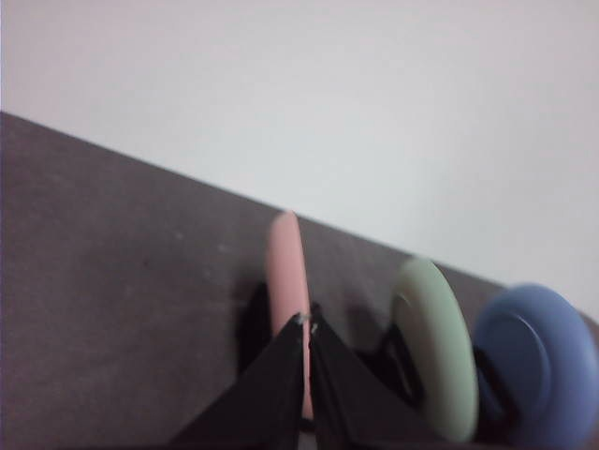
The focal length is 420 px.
From the point at (x=115, y=24) to the pink plate located at (x=287, y=282) it is 21.4 in.
The pink plate located at (x=287, y=282) sits 13.1 in from the camera.
Comparing how far the point at (x=224, y=349) and the point at (x=170, y=239) are from the camera, the nearer is the point at (x=224, y=349).
The camera is separated from the point at (x=103, y=366) by 15.3 in.
The depth at the point at (x=273, y=37) is 26.7 in.
Of the point at (x=532, y=257) and the point at (x=115, y=24), the one farther from the camera is the point at (x=532, y=257).
Relative to the camera, the point at (x=2, y=229) sits at a depth of 18.6 in.
Straight-line distance, the point at (x=532, y=257) to the point at (x=224, y=349): 31.1 in.
